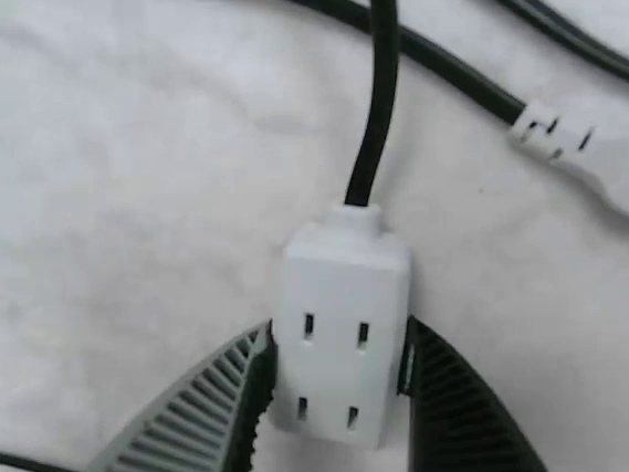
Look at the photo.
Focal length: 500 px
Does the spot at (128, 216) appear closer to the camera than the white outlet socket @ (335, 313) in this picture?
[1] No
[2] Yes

1

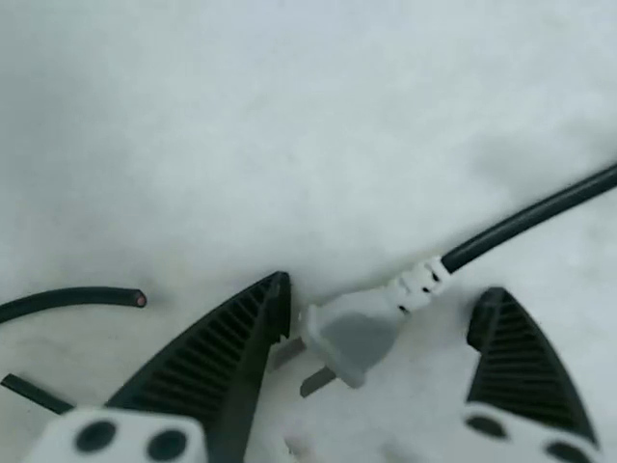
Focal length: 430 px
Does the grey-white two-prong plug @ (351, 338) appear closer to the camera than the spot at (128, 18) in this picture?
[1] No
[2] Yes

1

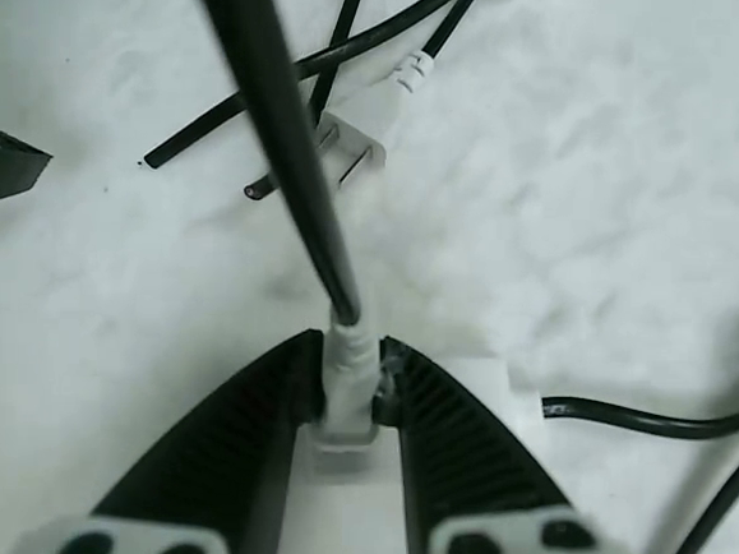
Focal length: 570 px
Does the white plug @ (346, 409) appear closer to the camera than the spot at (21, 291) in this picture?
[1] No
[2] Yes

2

